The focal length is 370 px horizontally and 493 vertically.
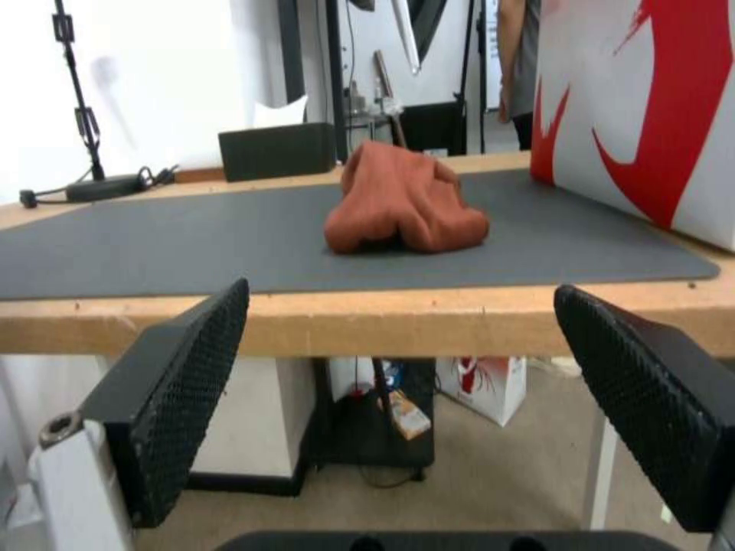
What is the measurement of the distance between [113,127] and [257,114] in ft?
1.357

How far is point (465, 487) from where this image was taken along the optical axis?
114.4 cm

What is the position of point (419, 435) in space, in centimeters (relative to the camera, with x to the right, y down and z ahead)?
(17.5, 39.0, 122.7)

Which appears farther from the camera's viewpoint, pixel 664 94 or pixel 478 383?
pixel 478 383

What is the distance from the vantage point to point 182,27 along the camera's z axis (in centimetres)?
87.7

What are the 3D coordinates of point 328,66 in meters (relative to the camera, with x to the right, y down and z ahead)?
(-0.143, -0.601, 1.409)

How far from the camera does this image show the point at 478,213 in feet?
0.974

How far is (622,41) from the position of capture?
11.72 inches

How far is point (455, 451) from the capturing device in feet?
4.149

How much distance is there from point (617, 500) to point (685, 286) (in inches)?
43.63

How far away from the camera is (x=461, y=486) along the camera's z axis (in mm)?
1150

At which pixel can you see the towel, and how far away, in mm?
(401, 203), 288 mm

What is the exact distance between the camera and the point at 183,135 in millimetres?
938

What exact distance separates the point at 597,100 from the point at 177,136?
933 millimetres

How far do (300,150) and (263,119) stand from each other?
0.135 metres

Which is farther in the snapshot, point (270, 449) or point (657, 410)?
point (270, 449)

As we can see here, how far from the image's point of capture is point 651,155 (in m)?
0.283

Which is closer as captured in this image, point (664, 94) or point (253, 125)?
point (664, 94)
